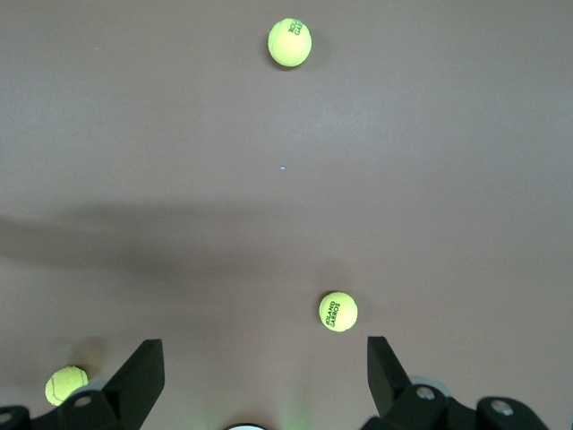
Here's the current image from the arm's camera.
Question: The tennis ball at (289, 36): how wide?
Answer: 66 millimeters

